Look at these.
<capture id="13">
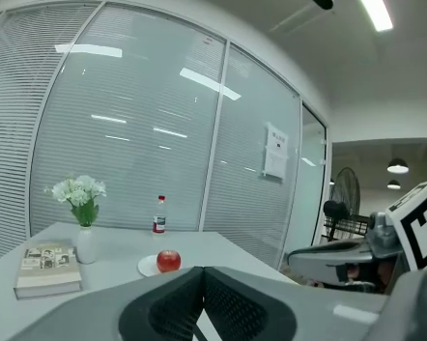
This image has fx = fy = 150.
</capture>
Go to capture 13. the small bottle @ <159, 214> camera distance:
68 centimeters
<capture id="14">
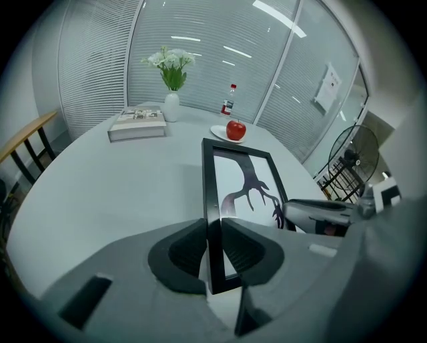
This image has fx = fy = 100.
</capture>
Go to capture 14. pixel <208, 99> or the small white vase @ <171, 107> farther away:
pixel <208, 99>
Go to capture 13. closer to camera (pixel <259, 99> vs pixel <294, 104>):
pixel <259, 99>
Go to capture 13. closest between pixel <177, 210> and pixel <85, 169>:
pixel <85, 169>
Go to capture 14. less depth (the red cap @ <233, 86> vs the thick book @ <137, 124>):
the thick book
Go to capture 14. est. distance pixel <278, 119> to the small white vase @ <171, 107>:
91 centimeters
